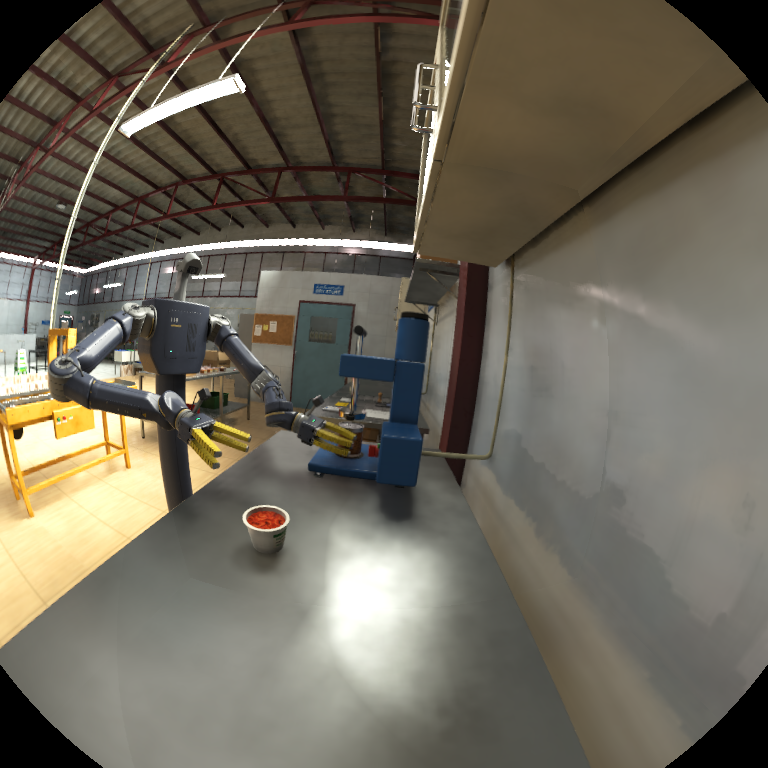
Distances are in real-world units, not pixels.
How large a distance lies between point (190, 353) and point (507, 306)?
1271mm

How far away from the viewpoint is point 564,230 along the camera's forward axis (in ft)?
1.744

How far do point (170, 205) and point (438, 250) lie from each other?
7.819 meters

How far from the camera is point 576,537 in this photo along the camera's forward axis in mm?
402

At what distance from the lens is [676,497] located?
0.687 ft

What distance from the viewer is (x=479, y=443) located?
1073mm

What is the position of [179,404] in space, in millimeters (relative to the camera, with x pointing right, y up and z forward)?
(-519, -52, 598)

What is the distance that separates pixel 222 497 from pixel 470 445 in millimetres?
975

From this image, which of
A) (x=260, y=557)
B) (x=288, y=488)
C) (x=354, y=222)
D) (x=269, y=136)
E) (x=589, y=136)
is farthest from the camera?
(x=354, y=222)

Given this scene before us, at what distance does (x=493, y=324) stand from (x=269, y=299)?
5.225 m

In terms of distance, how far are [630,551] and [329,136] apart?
608.2 centimetres

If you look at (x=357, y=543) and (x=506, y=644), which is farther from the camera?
(x=357, y=543)

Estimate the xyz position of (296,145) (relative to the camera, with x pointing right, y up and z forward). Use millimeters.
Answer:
(-1712, 4667, 4058)

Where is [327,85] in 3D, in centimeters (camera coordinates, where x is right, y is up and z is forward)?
(-83.3, 439.9, 251.0)

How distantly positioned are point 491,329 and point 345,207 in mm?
7497

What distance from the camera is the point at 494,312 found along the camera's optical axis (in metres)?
1.047

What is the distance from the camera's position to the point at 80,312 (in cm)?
863.5

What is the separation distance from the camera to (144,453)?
2201mm

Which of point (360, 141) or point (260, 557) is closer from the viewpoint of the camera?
point (260, 557)

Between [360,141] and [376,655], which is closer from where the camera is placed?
[376,655]

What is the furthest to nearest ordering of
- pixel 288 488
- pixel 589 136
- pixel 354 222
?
pixel 354 222 > pixel 288 488 > pixel 589 136

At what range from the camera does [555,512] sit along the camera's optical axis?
0.494m

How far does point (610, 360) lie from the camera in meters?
0.396
